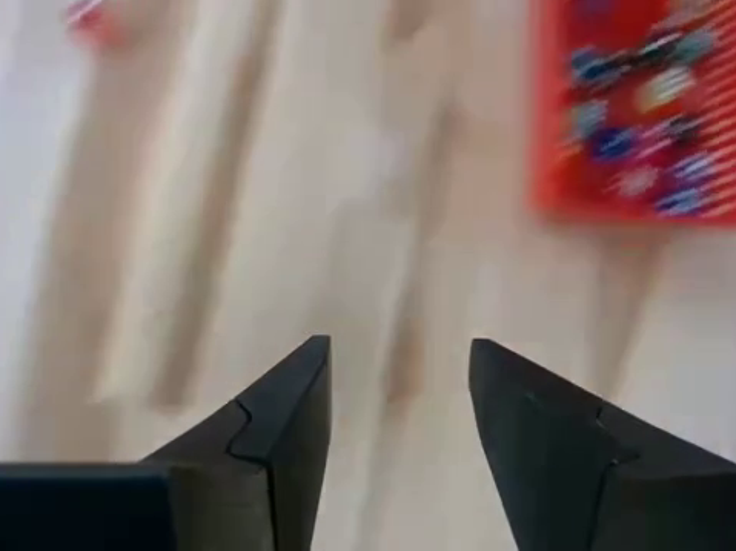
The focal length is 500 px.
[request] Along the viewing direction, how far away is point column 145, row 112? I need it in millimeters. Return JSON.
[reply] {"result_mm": 248}
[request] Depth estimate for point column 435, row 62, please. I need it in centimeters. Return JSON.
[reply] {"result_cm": 26.1}
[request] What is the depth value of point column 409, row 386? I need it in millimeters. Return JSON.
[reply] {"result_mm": 242}
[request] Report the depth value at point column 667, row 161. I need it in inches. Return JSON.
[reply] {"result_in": 10.0}
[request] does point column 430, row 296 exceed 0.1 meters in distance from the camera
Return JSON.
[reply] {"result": true}
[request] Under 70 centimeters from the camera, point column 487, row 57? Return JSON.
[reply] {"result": true}
